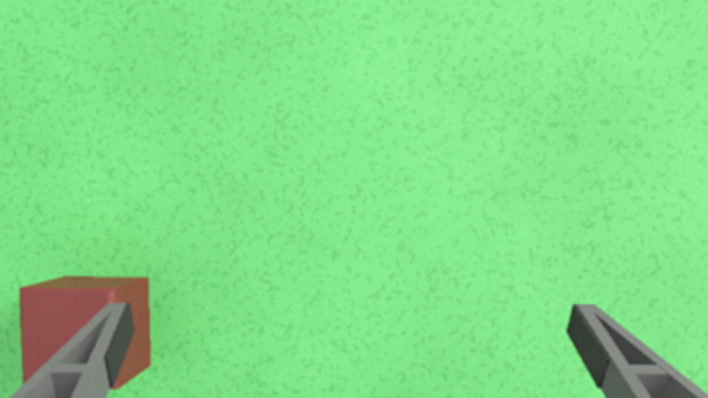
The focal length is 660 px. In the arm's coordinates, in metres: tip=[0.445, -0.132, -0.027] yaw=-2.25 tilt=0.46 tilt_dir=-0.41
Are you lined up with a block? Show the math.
Block: pixel (71, 309)
Spot straight below the gripper: (359, 290)
Offset right in the image: about -0.078 m
Offset up in the image: about -0.002 m
Image right, in the arm's axes = (cos(yaw), sin(yaw)) = (cos(-2.25), sin(-2.25)) = (-0.628, -0.778)
Image up, in the arm's axes = (-sin(yaw), cos(yaw)) = (0.778, -0.628)
Move = offset right * image right + offset up * image up = -0.078 * (-0.628, -0.778) + (-0.002) * (0.778, -0.628) = (0.047, 0.062) m
Goal = tip + move = (0.445, -0.132) + (0.047, 0.062) = (0.492, -0.070) m
Length of the move = sqrt(0.047^2 + 0.062^2) = 0.078 m
Lined up (within 0.02 m)? 0.078 >= 0.02, so no
